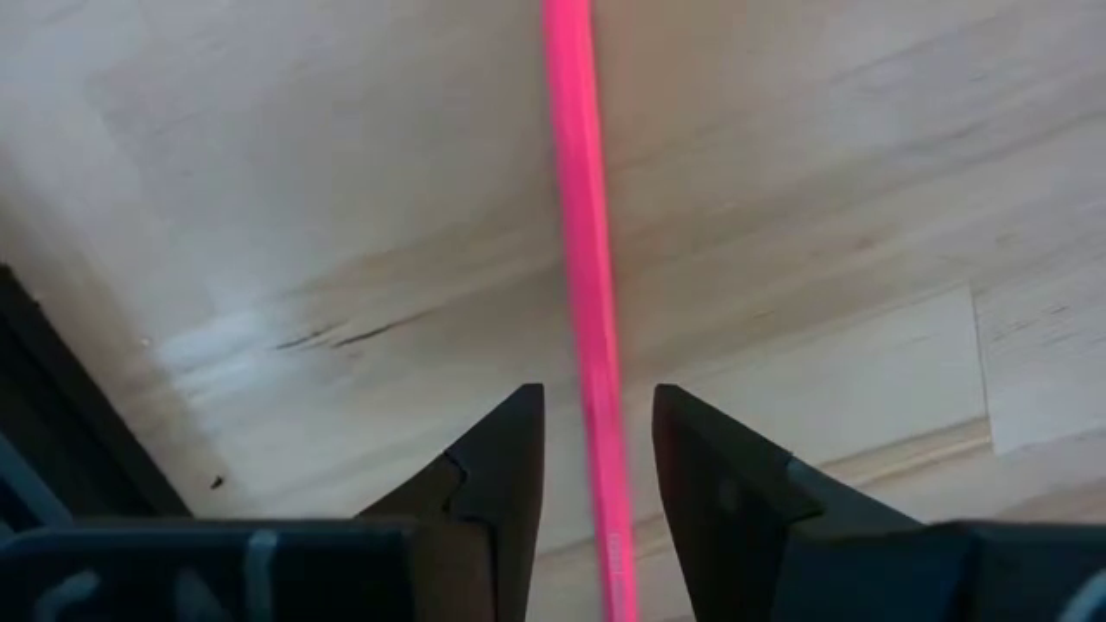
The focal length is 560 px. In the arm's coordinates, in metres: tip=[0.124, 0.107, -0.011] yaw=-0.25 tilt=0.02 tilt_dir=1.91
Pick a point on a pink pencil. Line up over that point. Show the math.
Pink pencil: pixel (586, 294)
Going straight down, the gripper lands at: (606, 399)
Error right in the image ~ -0.004 m
Error up in the image ~ 0.022 m
Image right, in the arm's axes = (cos(yaw), sin(yaw)) = (cos(-0.25), sin(-0.25)) = (0.969, -0.247)
Image up, in the arm's axes = (-sin(yaw), cos(yaw)) = (0.247, 0.969)
Move = error right * image right + error up * image up = -0.004 * (0.969, -0.247) + 0.022 * (0.247, 0.969) = (0.002, 0.022) m
Target = tip + move = (0.124, 0.107) + (0.002, 0.022) = (0.126, 0.129) m
Distance to move = sqrt(0.002**2 + 0.022**2) = 0.022 m
Already lined up (within 0.02 m)? 0.022 >= 0.02, so no
